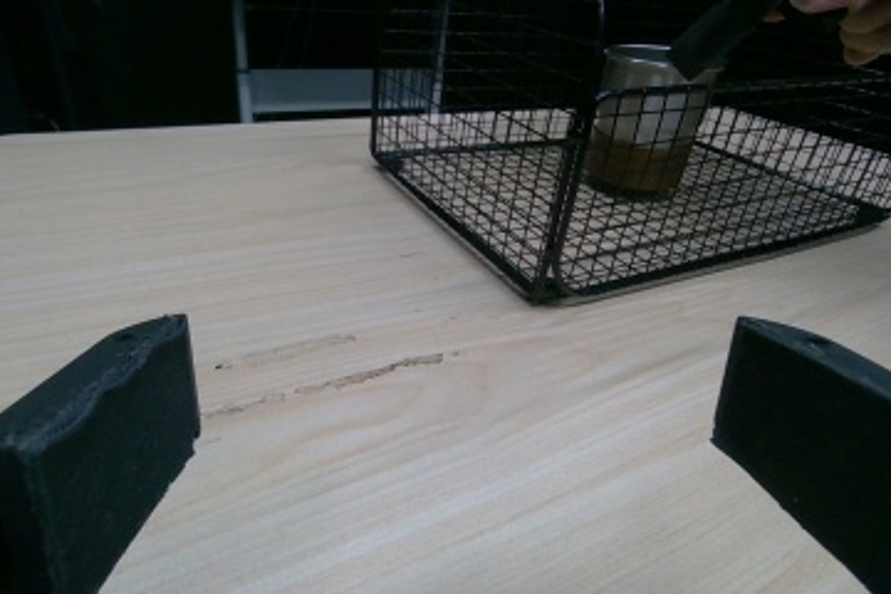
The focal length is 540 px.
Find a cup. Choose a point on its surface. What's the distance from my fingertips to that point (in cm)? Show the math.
Where the fingertips would meet: pixel (454, 333), depth ~ 11.4 cm
Cup: pixel (632, 176), depth ~ 37.2 cm
Forward = object depth - fingertip depth = 37.2 - 11.4 = 25.8 cm
Right of the fingertips ~ 14.6 cm
Down from the fingertips ~ -9.1 cm
Total distance = sqrt(forward**2 + right**2 + down**2) = sqrt(25.8**2 + 14.6**2 + (-9.1)**2) = 31.0 cm
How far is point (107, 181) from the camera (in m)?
0.351
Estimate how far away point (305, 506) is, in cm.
15.9
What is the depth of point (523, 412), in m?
0.199
